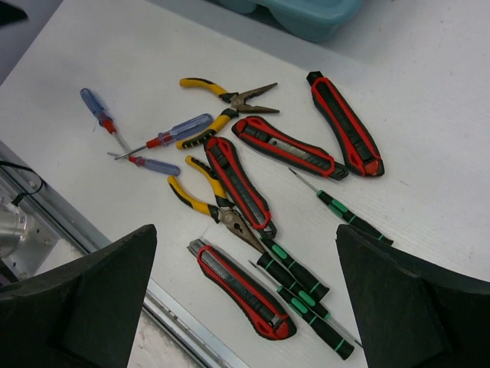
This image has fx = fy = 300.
To get farther from the red-and-black utility knife at pixel 363,160, which way should the gripper slide sideways in the camera's view, right or left?

left

Is this statement false or true: the pliers at pixel 235,99 is not to the left of the red-and-black utility knife at pixel 363,160?

false

